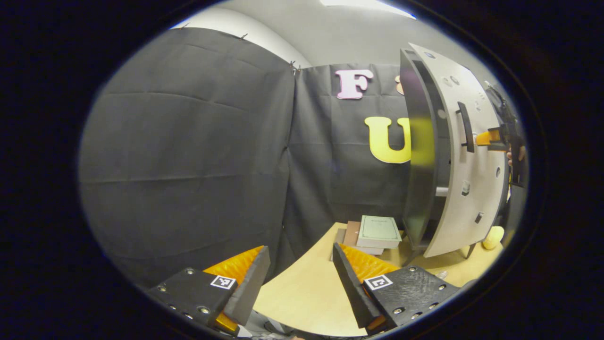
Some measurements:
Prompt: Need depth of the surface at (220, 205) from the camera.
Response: The depth is 24.8 inches.

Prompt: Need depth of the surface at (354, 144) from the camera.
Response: The depth is 36.2 inches.

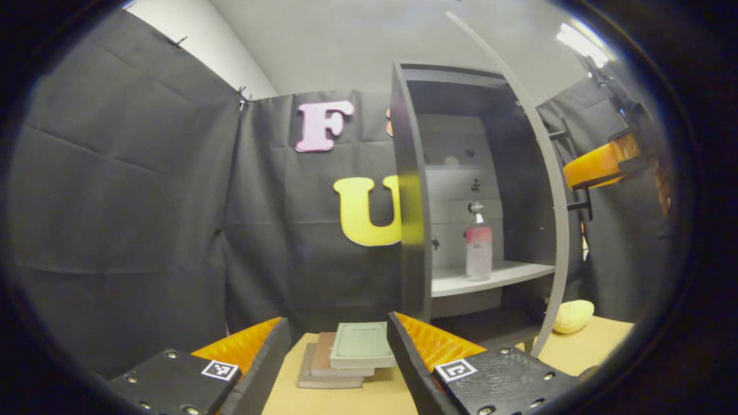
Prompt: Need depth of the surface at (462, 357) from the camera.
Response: The depth is 3.3 inches.

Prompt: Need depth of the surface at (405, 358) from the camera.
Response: The depth is 3.7 inches.

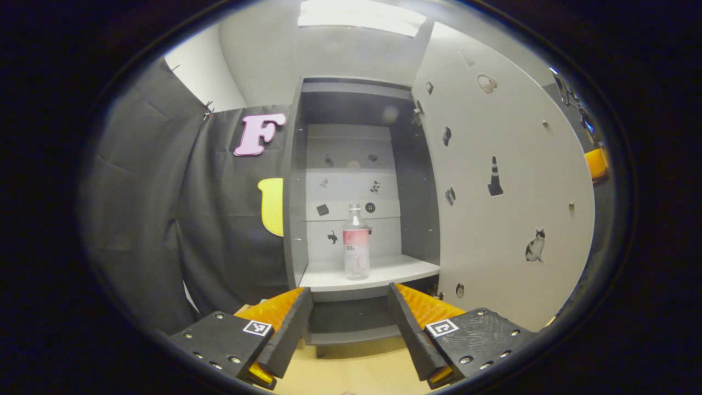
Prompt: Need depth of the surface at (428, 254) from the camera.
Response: The depth is 19.1 inches.

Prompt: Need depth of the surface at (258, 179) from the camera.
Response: The depth is 33.0 inches.

